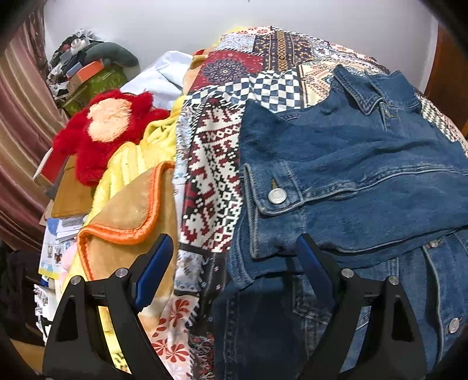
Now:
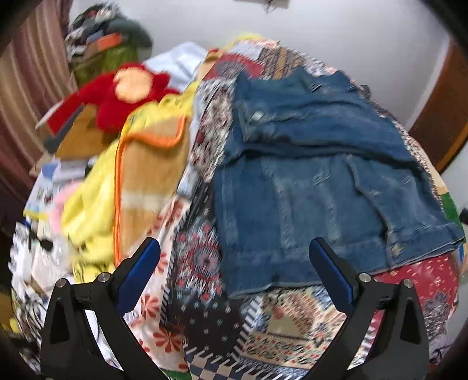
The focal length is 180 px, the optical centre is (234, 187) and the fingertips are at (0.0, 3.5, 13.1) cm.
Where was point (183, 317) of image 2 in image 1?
out of view
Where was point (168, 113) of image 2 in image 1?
[143, 158]
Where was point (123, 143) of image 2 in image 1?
[83, 240]
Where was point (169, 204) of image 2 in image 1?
[169, 304]
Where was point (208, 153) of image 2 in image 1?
[209, 216]
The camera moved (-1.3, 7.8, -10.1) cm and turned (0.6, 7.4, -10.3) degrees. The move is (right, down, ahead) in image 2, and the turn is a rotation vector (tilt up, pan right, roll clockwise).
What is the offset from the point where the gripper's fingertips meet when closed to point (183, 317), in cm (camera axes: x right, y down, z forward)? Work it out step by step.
Same point in image 1: out of view, so can't triangulate
Depth ~ 16.7 cm
Right of the camera ~ -6.1 cm
Down from the camera ~ 15.3 cm
From the fingertips = (right, down, depth) - fingertips = (-6.1, 15.3, 16.7) - (0.0, 3.5, 13.1) = (-6.1, 11.8, 3.6) cm
Between the fingers? no
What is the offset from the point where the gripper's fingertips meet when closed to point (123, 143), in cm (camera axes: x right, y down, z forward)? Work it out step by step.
Same point in image 1: (83, 240)
Lens distortion: too large to triangulate
Depth ~ 19.2 cm
Right of the camera ~ -14.1 cm
Down from the camera ~ -5.6 cm
From the fingertips = (right, down, depth) - fingertips = (-14.1, -5.6, 19.2) - (0.0, 3.5, 13.1) = (-14.1, -9.1, 6.1) cm
Between the fingers? no
